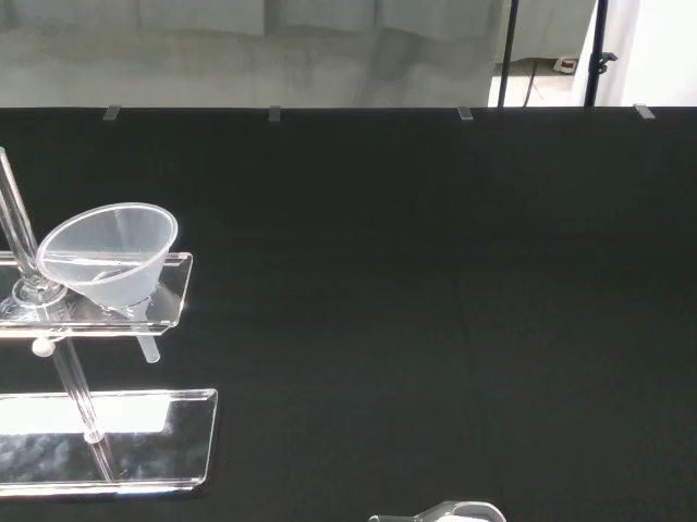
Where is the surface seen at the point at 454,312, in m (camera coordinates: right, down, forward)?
(0.109, 0.053, 0.704)

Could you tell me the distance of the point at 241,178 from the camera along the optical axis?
0.892m

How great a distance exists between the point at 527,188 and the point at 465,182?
0.268ft

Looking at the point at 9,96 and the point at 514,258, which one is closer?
the point at 514,258

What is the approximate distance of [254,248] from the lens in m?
0.780

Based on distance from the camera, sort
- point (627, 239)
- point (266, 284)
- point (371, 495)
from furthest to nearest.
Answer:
point (627, 239), point (266, 284), point (371, 495)

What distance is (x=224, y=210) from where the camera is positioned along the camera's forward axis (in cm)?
83.7

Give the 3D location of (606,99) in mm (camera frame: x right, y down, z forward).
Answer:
(508, -327, 1341)

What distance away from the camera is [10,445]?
0.570 metres

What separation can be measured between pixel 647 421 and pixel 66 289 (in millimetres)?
499

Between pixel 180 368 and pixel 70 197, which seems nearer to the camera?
pixel 180 368

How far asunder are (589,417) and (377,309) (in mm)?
230

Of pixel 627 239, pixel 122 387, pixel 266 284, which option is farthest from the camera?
pixel 627 239

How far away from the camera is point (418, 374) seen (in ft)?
2.093

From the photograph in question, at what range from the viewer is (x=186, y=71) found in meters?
1.102

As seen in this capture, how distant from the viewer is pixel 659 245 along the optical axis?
798 mm

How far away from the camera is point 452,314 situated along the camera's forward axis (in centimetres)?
70.1

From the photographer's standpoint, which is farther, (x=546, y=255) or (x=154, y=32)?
(x=154, y=32)

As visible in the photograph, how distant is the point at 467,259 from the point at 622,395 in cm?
22.7

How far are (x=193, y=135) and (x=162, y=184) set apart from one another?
13.1cm

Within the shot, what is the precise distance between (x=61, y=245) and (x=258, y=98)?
72.8 cm

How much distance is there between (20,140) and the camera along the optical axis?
95.5 centimetres

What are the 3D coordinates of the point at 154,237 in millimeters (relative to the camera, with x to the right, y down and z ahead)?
(-140, -18, 473)
